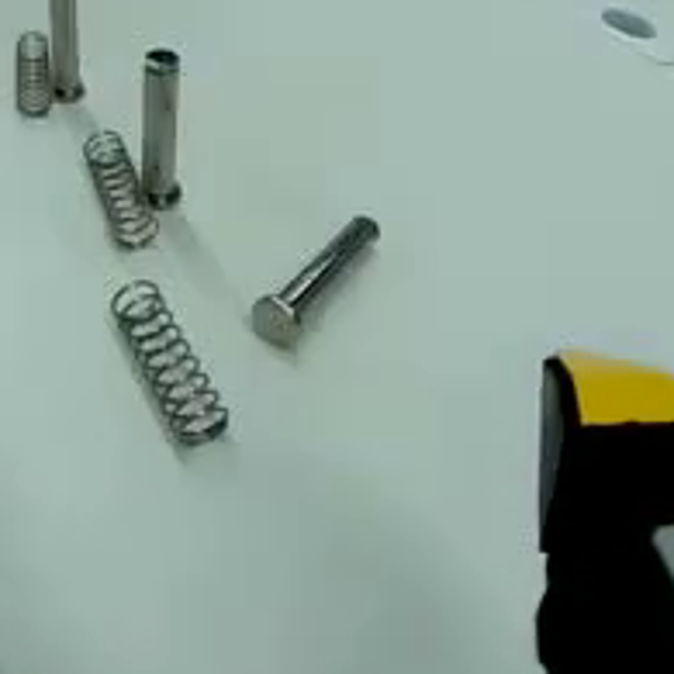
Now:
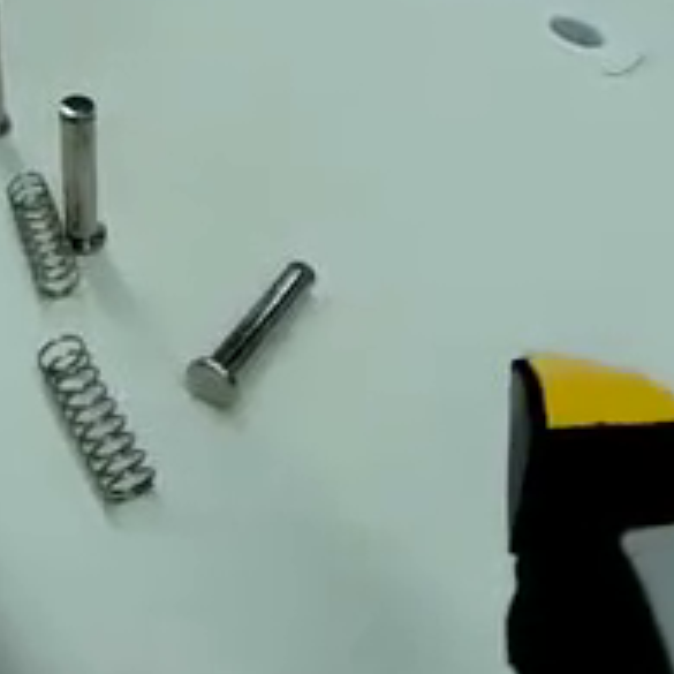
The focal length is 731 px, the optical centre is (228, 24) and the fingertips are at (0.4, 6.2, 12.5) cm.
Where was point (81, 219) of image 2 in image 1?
[158, 176]
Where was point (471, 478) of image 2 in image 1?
[506, 462]
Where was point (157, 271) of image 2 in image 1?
[228, 225]
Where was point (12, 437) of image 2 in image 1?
[83, 382]
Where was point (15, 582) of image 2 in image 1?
[73, 534]
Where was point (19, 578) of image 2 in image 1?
[77, 531]
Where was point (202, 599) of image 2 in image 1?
[268, 541]
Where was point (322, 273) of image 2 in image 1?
[383, 228]
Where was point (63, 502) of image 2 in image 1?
[134, 445]
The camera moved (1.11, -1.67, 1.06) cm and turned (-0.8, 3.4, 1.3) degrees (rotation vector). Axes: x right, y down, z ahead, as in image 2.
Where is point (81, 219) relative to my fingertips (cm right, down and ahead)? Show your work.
Same point in image 1: (158, 176)
Lens distortion: too large to triangulate
Depth by eye: about 23.9 cm
Right of the camera: about -5.0 cm
Down from the camera: about 6.6 cm
From the fingertips = (right, down, depth) - fingertips = (-5.0, 6.6, 23.9) - (0.4, 6.2, 12.5) = (-5.4, 0.4, 11.4) cm
Is that point where the fingertips would close? no
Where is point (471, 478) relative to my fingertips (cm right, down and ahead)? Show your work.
Same point in image 1: (506, 462)
Lens distortion: too large to triangulate
Depth by eye: about 16.8 cm
Right of the camera: about 6.8 cm
Down from the camera: about 12.7 cm
From the fingertips = (right, down, depth) - fingertips = (6.8, 12.7, 16.8) - (0.4, 6.2, 12.5) = (6.4, 6.5, 4.3) cm
Is that point where the fingertips would close? no
